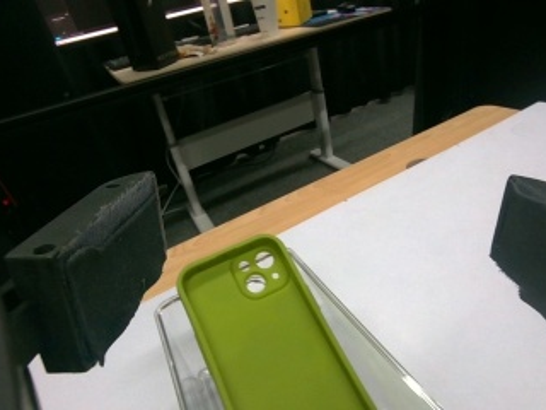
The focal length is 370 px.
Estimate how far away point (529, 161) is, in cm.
45.0
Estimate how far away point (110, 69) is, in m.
1.216
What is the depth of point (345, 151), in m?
2.070
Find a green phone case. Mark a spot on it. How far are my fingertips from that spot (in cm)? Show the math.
Where the fingertips would meet: at (334, 211), depth: about 11.2 cm
Green phone case: at (278, 363), depth: about 22.2 cm
Forward = object depth - fingertip depth = 22.2 - 11.2 = 11.0 cm
Right of the fingertips: about -2.4 cm
Down from the fingertips: about 9.3 cm
Distance = sqrt(forward^2 + right^2 + down^2) = sqrt(11.0^2 + (-2.4)^2 + 9.3^2) = 14.6 cm
